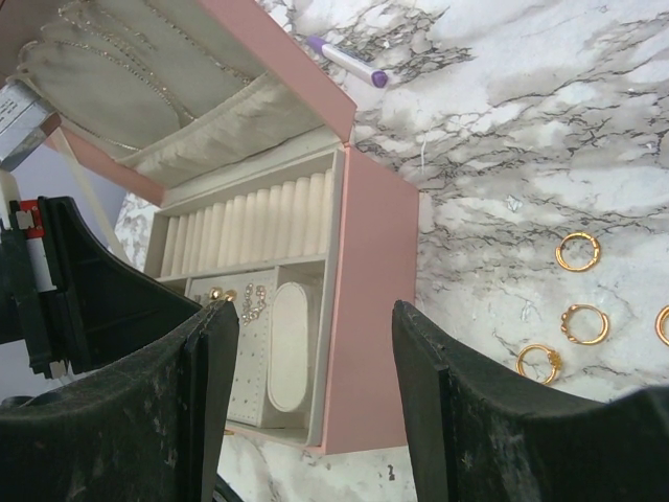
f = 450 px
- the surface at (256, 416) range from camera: 27 centimetres
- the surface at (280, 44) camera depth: 23 centimetres
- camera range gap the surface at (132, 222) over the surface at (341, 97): 40 centimetres
